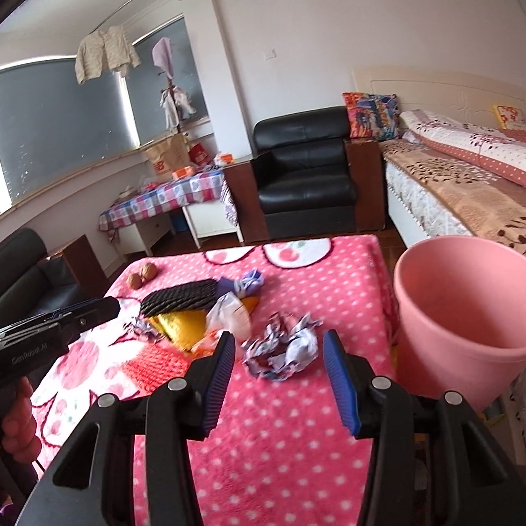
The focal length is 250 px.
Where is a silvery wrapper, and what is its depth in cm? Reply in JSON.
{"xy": [286, 331], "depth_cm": 24.3}
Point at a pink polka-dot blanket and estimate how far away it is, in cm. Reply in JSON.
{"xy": [279, 459], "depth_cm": 15.5}
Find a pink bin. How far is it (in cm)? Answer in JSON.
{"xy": [479, 309], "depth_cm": 30.5}
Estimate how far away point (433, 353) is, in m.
0.197
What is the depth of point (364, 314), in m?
0.257
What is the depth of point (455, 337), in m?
0.165
